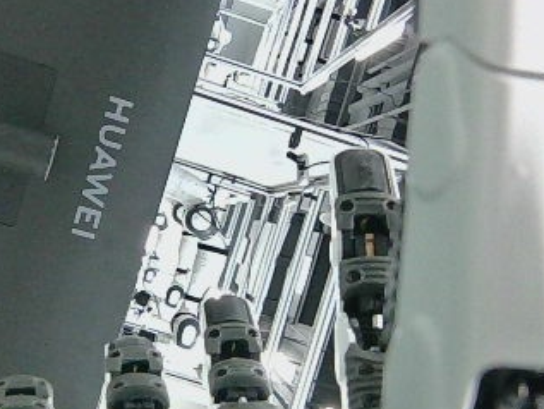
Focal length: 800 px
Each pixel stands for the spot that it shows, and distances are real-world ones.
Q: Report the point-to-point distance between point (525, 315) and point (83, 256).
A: 53 cm.
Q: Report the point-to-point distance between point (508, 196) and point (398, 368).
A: 2 cm.
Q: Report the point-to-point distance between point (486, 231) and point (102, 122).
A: 51 cm.
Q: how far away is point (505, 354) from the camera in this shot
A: 8 cm.
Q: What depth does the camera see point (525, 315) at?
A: 8 cm.
